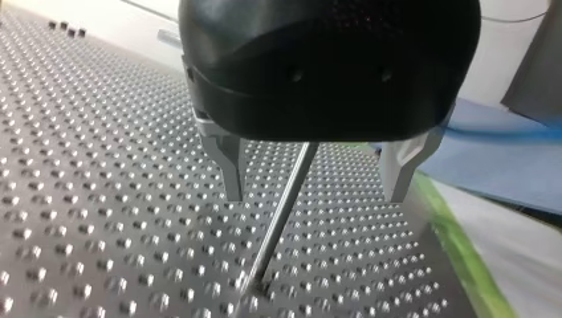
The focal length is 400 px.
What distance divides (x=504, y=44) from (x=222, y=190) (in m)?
1.22

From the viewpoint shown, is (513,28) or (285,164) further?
(513,28)

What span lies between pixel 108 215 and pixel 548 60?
1298 mm

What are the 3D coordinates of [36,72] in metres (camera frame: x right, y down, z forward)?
(-0.239, -0.096, 0.388)

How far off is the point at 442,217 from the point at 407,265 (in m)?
0.17

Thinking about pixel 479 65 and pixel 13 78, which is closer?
pixel 13 78

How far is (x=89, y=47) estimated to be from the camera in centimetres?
56.4

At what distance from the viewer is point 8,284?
0.16 metres

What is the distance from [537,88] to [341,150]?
907 millimetres

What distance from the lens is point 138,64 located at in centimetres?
57.9

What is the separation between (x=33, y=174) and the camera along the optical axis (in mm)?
236

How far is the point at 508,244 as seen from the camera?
47.5cm

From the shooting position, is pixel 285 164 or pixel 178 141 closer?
pixel 178 141

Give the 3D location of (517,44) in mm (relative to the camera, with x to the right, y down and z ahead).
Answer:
(700, -384, 1218)

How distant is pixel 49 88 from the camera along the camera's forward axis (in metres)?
0.36

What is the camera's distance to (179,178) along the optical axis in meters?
0.30

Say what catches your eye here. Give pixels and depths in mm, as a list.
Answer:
- thin metal post (277, 221): 205 mm

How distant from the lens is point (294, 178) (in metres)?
0.20
